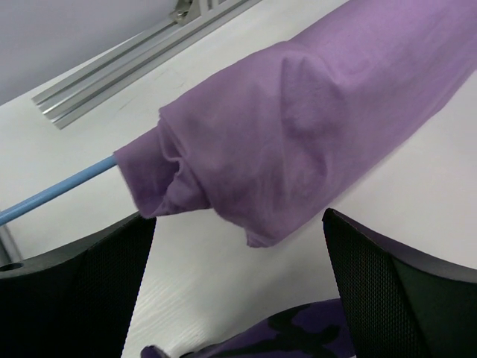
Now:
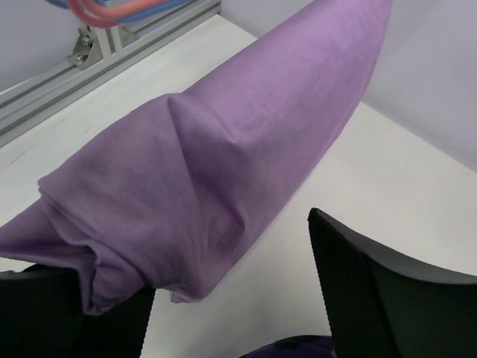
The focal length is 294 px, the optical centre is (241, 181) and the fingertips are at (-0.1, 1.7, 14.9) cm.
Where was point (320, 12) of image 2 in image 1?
out of view
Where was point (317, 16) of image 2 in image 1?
out of view
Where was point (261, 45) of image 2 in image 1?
out of view
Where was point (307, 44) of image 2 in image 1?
out of view
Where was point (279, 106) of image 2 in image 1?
[386, 53]
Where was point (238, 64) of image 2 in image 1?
[349, 11]
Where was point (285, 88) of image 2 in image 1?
[395, 34]
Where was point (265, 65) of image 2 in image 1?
[378, 12]
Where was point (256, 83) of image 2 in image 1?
[366, 28]
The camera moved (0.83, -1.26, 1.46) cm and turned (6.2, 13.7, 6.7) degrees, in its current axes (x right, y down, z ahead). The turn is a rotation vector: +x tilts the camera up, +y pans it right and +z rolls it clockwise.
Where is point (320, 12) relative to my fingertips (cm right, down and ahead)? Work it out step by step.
Same point in image 1: out of view, so can't triangulate
Depth by eye ≈ 17.4 cm
Right of the camera ≈ 4.8 cm
Down from the camera ≈ -10.1 cm
Offset = (right, down, depth) − fingertips = (4.8, -10.1, 17.4) − (-0.1, 1.7, 14.9) = (4.9, -11.8, 2.5) cm
Is that point where the fingertips would close? no
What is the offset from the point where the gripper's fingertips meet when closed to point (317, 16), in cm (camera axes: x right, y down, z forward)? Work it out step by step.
Same point in image 1: out of view, so can't triangulate
Depth by eye ≈ 17.1 cm
Right of the camera = (x − centre x) × depth / focal length = (317 − 241) × 17.1 / 294 = 4.4 cm
Down from the camera = (y − centre y) × depth / focal length = (16 − 181) × 17.1 / 294 = -9.6 cm
Offset = (right, down, depth) − fingertips = (4.4, -9.6, 17.1) − (-0.1, 1.7, 14.9) = (4.5, -11.3, 2.2) cm
Is that point where the fingertips would close? no
